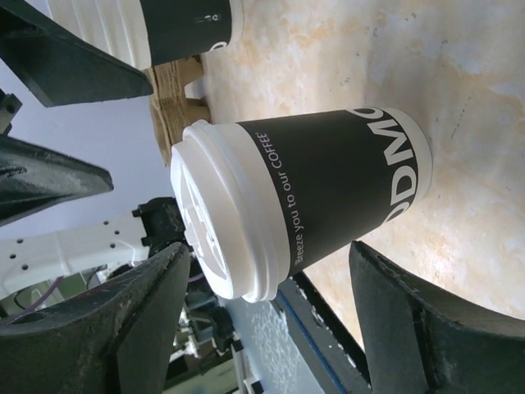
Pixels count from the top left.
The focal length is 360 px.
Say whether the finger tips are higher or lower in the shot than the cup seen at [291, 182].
Lower.
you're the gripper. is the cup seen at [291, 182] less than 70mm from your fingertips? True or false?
True.
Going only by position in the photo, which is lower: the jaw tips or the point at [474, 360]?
The point at [474, 360].
